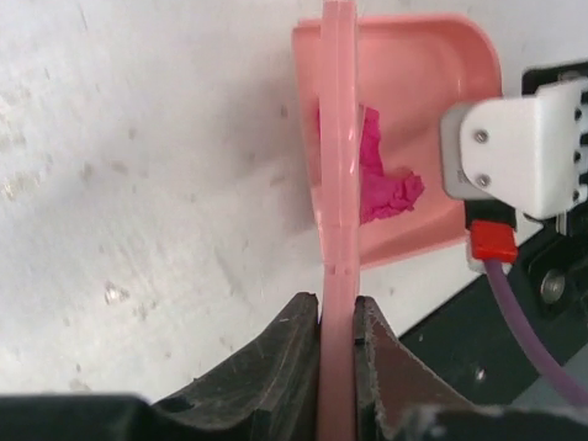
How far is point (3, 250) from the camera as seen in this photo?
308 mm

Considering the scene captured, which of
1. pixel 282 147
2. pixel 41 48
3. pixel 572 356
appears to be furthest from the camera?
pixel 572 356

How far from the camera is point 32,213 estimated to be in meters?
0.311

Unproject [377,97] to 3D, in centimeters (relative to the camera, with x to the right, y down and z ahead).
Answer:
(5.4, -7.8, 34.1)

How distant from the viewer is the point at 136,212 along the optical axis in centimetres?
33.0

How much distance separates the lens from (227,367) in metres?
0.093

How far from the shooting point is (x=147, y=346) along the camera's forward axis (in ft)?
1.123

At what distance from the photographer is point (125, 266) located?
332mm

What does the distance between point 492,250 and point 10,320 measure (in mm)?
263

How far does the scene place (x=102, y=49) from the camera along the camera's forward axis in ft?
1.028

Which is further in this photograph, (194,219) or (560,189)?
(194,219)

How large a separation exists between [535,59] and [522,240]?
15.3 cm

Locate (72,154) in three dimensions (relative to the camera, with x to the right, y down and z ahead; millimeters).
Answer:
(-122, -36, 314)

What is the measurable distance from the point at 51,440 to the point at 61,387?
12.93 inches

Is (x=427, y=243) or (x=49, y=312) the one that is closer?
(x=49, y=312)

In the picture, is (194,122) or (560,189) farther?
(194,122)

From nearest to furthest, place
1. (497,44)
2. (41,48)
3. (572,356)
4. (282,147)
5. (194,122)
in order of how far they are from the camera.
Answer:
(41,48)
(194,122)
(282,147)
(497,44)
(572,356)

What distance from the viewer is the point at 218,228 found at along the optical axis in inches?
13.76

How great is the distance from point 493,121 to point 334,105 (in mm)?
99

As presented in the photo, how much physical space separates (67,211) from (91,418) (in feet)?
0.998

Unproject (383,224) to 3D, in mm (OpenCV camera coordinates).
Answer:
(61, 3, 352)

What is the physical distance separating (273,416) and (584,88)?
0.748ft

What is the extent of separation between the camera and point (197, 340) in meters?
0.354
